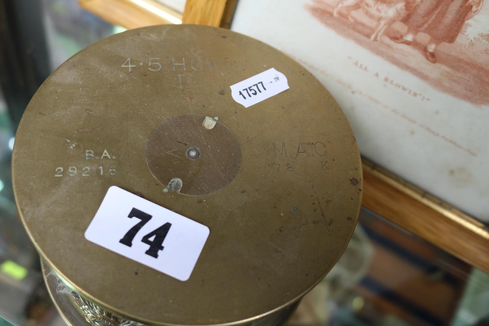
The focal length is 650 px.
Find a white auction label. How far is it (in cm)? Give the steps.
Pixel: (147, 233)
Edges: (96, 212), (199, 255)
Size in the image = sqrt((199 - 96)**2 + (255 - 212)**2) = 112 px
Actual size ~ 3.8 cm
Distance from the camera = focal length * actual size / size in the image = 650 * 3.8 / 112 = 22.1 cm
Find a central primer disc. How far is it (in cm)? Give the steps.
Pixel: (192, 154)
Edges: (145, 146), (238, 163)
Size in the image = sqrt((238 - 145)**2 + (163 - 146)**2) = 95 px
Actual size ~ 3.5 cm
Distance from the camera = focal length * actual size / size in the image = 650 * 3.5 / 95 = 23.9 cm
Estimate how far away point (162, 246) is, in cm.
22.1
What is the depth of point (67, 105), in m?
0.239
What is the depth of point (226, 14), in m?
0.295
